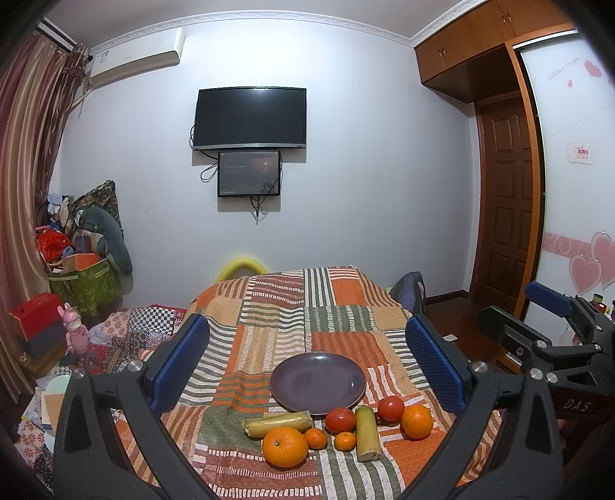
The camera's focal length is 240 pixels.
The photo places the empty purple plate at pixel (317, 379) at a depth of 1.5 feet.
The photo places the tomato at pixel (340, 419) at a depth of 1.0 feet.
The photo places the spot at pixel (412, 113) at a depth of 5.2 feet.
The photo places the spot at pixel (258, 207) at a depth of 4.9 feet.
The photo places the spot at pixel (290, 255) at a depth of 5.3 feet.
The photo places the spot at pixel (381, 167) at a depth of 5.3 feet.
